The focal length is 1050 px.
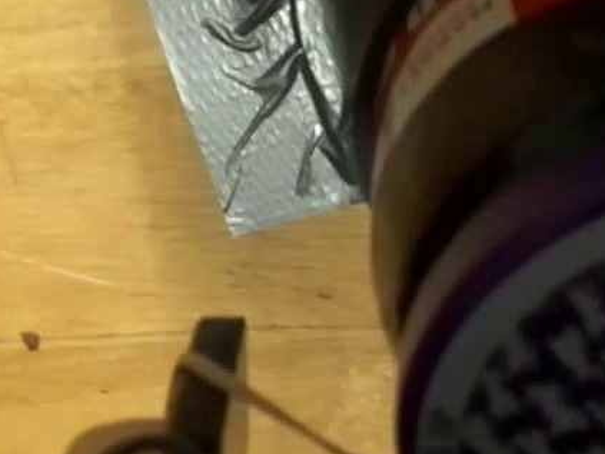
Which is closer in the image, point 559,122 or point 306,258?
point 559,122

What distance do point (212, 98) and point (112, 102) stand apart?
0.074ft

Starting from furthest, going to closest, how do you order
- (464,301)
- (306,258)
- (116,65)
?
(306,258)
(116,65)
(464,301)

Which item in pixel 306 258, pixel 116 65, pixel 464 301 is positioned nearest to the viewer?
pixel 464 301

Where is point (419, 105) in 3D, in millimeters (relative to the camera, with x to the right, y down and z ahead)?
(15, -15, 130)

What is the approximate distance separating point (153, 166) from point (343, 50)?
0.177 ft

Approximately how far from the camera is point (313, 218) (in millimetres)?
247

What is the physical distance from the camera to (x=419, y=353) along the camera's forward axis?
4.10 inches

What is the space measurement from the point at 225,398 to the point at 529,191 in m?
0.05

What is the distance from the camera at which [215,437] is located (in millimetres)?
126

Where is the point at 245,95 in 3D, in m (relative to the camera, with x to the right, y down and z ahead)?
(-0.012, -0.029, 0.230)

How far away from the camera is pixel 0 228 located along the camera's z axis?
0.835 ft

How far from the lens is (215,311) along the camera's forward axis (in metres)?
0.26

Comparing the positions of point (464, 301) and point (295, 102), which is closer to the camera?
point (464, 301)

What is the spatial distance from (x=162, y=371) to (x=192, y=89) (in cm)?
8.2

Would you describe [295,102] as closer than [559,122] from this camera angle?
No

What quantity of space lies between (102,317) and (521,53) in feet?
0.57

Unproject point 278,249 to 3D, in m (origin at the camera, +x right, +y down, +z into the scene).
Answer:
(-0.006, 0.005, 0.252)

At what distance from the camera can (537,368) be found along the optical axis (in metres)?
0.10

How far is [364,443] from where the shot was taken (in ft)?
0.93

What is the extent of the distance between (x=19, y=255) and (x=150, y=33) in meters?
0.07

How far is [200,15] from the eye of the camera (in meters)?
0.22

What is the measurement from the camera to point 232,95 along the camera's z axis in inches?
9.08
